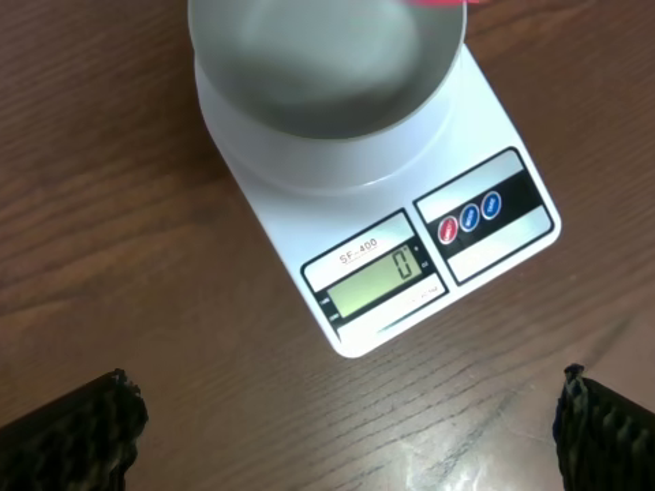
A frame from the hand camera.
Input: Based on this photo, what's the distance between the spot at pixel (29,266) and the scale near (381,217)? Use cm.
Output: The 3D distance between the spot at pixel (29,266) and the scale near (381,217) comes to 21.2 centimetres.
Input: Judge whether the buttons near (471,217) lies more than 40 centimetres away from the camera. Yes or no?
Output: no
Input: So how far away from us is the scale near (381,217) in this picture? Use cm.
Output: As far as I can tell, the scale near (381,217) is 24.7 centimetres from the camera.
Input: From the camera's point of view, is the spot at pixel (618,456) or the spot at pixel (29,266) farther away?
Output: When the spot at pixel (29,266) and the spot at pixel (618,456) are compared by camera distance, the farther is the spot at pixel (29,266).
